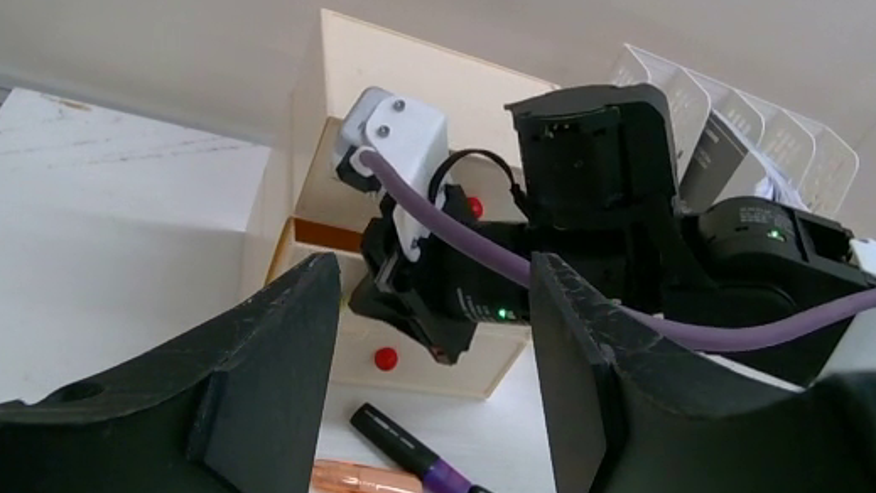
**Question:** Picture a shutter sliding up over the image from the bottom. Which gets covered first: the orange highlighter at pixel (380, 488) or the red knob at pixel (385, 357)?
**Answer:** the orange highlighter

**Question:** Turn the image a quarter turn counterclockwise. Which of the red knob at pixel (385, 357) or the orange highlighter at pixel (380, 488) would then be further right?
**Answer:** the orange highlighter

